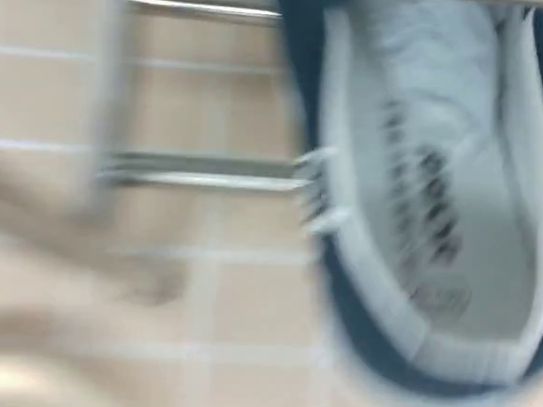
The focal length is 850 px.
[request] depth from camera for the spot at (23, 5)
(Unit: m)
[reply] approx. 0.39 metres
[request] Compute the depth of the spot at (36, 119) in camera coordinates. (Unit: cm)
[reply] approx. 38 centimetres
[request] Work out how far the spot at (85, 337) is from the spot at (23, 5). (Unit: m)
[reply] approx. 0.15 metres
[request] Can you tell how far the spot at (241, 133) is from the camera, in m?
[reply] approx. 0.37 metres
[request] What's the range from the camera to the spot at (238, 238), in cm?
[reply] approx. 35 centimetres
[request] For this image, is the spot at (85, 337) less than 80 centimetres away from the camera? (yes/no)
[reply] yes
